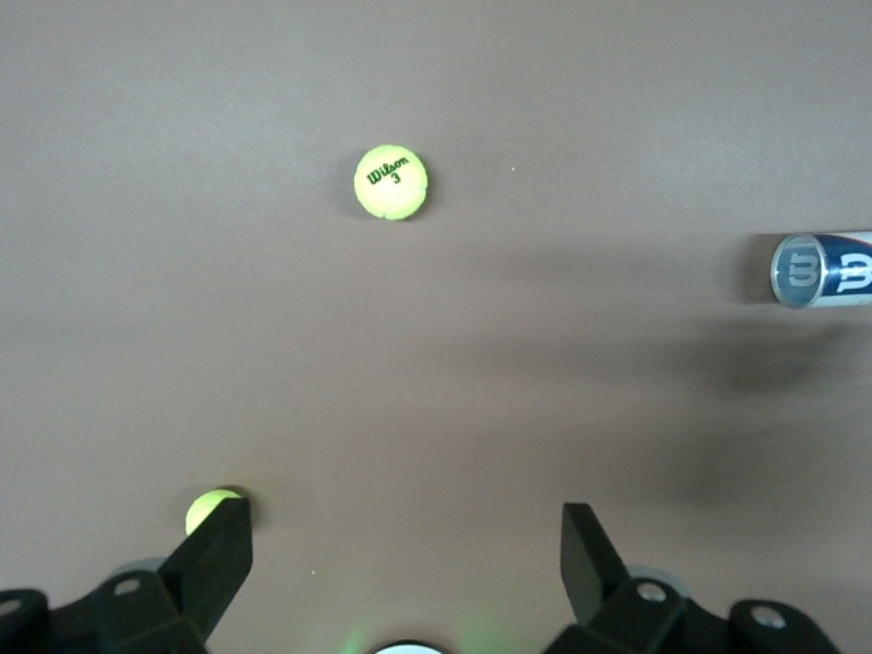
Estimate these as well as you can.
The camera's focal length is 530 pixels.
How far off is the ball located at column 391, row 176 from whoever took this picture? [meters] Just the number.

0.474

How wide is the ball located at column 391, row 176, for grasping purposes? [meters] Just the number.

0.066

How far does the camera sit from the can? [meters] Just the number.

0.510

